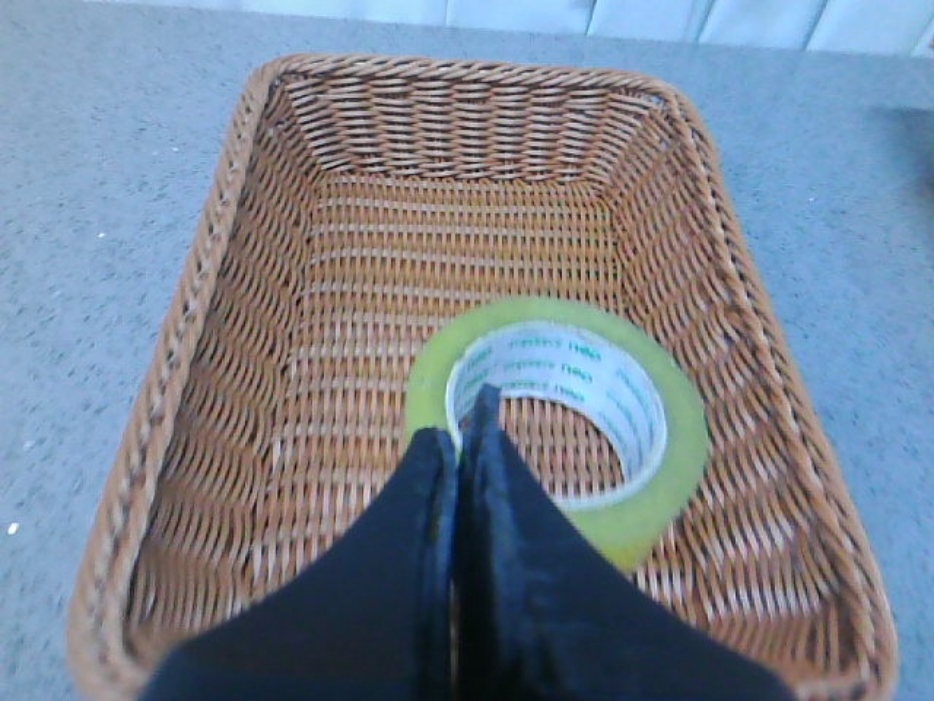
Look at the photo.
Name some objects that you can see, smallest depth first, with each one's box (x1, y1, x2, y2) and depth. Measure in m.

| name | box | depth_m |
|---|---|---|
| green tape roll | [406, 296, 709, 571] | 0.293 |
| brown wicker basket | [69, 55, 896, 700] | 0.405 |

